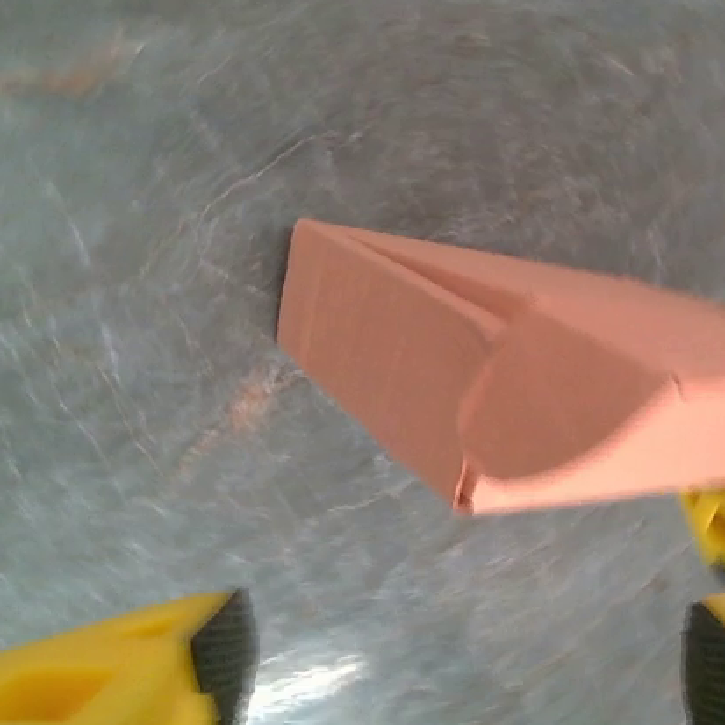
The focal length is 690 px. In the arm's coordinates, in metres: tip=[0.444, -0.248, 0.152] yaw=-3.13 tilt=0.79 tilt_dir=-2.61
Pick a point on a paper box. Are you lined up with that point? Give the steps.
Paper box: at (555, 387)
Where the gripper would land if lowered straight down: (160, 464)
Gap right in the image ≈ 0.033 m
Gap up in the image ≈ 0.029 m
Image right, in the arm's axes = (cos(yaw), sin(yaw)) = (cos(-3.13), sin(-3.13)) = (-1.000, -0.012)
Image up, in the arm's axes = (-sin(yaw), cos(yaw)) = (0.012, -1.000)
Move = gap right × image right + gap up × image up = 0.033 × (-1.000, -0.012) + 0.029 × (0.012, -1.000) = (-0.033, -0.029) m
Target = tip + move = (0.444, -0.248) + (-0.033, -0.029) = (0.411, -0.277) m
Distance to move = √((-0.033)² + (-0.029)²) = 0.044 m
Lined up (within 0.02 m)? 0.044 ≥ 0.02, so no
